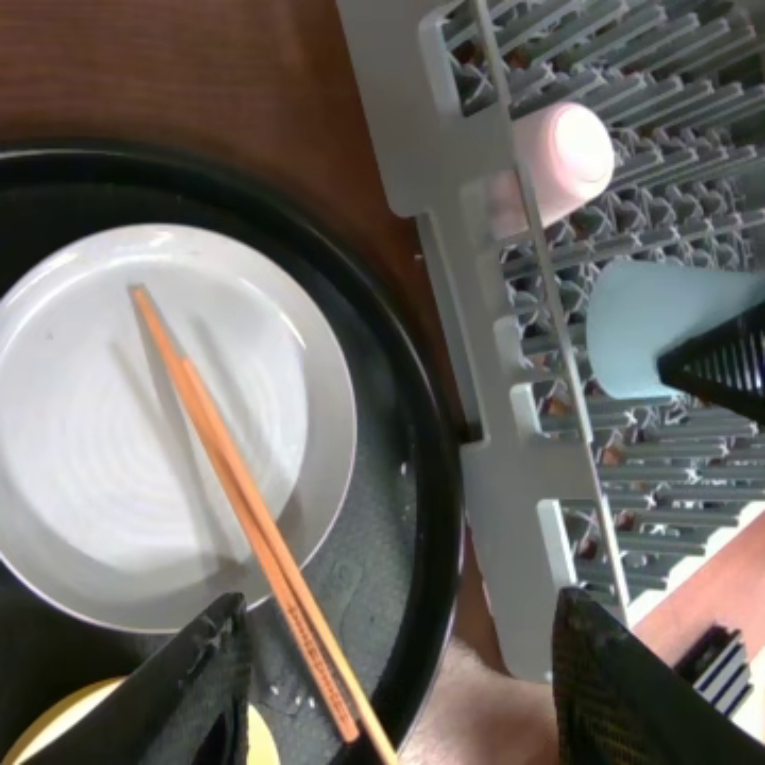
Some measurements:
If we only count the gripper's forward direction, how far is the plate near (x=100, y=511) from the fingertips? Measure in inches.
7.1in.
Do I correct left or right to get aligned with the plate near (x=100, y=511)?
Left.
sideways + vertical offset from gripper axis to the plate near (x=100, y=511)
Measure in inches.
Left 5.4in; down 4.5in.
